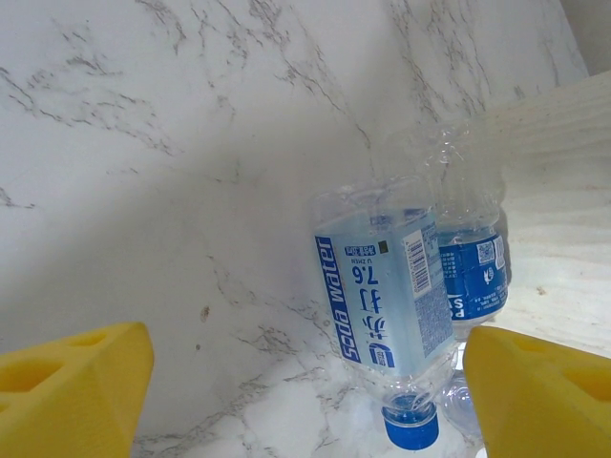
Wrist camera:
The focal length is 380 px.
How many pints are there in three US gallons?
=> 24 US pints
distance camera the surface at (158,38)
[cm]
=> 16.8
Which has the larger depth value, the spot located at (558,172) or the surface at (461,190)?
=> surface at (461,190)
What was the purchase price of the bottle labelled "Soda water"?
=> The purchase price of the bottle cannot be determined from the photograph.
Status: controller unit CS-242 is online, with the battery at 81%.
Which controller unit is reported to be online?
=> The controller unit reported to be online is CS-242.
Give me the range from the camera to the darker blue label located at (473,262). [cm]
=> 21.8
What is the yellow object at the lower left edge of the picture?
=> It appears to be one of the gripper's fingers.
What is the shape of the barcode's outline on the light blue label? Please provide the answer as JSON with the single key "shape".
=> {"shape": "rectangle"}
